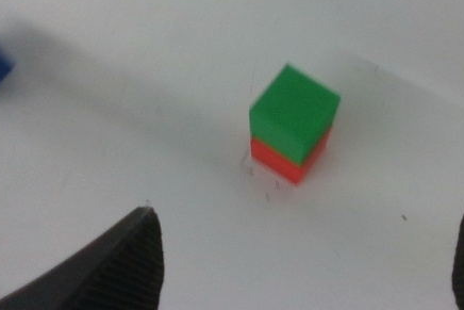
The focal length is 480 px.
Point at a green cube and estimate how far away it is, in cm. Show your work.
Position in the image: (294, 109)
Edge pixels: (271, 147), (313, 81)
Apparent span = sqrt((313 - 271)**2 + (147 - 81)**2) = 78 px
Actual span ~ 5.9 cm
Depth = focal length * actual span / apparent span = 480 * 5.9 / 78 = 36.3 cm
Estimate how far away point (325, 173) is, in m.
0.44
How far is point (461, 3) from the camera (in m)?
0.53
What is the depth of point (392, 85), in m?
0.48
